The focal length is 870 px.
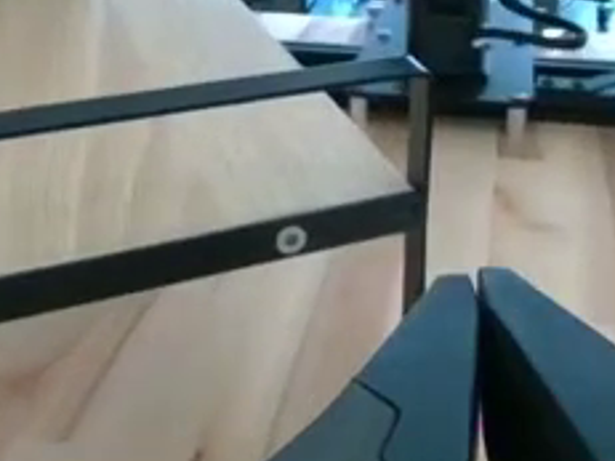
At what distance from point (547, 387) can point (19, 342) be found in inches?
14.48

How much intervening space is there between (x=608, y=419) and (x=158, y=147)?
7.58 inches

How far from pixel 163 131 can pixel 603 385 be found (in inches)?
7.71

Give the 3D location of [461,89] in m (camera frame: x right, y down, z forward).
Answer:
(0.107, -0.097, 0.581)

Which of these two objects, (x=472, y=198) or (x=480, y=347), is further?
(x=472, y=198)

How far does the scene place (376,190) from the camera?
0.22 meters

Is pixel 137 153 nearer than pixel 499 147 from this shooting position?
Yes

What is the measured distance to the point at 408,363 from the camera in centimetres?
7.9

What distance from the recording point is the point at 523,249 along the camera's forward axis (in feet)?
1.49

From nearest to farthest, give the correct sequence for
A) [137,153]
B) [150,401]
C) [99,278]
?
[99,278]
[137,153]
[150,401]

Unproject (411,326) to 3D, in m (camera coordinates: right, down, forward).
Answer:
(0.011, 0.010, 0.089)

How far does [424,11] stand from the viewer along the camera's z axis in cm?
56.9

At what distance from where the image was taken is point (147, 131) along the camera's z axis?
0.25 m

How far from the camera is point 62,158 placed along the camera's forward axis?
240 mm

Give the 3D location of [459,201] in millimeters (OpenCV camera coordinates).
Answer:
(89, -17, 495)

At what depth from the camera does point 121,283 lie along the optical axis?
203 millimetres

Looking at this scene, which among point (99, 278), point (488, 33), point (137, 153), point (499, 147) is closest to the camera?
point (99, 278)

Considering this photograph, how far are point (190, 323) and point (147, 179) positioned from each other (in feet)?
0.64

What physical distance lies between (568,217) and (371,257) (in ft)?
0.39

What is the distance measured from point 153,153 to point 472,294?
0.521 feet

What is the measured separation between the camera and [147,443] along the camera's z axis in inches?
13.86

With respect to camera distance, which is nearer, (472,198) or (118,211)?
(118,211)

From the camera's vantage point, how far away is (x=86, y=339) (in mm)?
407
